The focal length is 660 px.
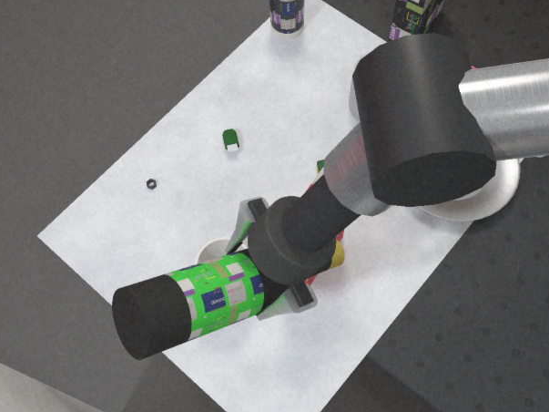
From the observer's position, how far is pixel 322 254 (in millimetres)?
521

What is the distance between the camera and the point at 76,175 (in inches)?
72.66

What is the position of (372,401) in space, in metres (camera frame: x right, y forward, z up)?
(0.233, 1.577, -0.463)

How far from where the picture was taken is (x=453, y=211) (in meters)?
0.888

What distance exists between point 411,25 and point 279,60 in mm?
202

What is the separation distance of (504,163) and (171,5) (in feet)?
4.748

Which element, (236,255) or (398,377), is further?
(398,377)

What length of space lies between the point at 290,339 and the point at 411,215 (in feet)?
0.775

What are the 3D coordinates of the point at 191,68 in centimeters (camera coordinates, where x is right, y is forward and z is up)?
(-24.8, 198.0, 40.9)

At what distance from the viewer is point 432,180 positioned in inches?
15.53

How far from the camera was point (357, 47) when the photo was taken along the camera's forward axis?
1018 millimetres

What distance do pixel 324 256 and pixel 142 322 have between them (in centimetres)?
15.0

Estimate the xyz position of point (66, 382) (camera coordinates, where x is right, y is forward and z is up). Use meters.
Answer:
(-0.505, 1.616, -0.429)

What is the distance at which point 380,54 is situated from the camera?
39.9 centimetres

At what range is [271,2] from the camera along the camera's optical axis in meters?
0.968

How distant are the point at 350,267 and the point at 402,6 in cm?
37.9

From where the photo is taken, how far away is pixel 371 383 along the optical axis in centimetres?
159.5

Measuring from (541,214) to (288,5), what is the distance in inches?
18.03

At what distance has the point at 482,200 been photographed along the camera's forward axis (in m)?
0.898
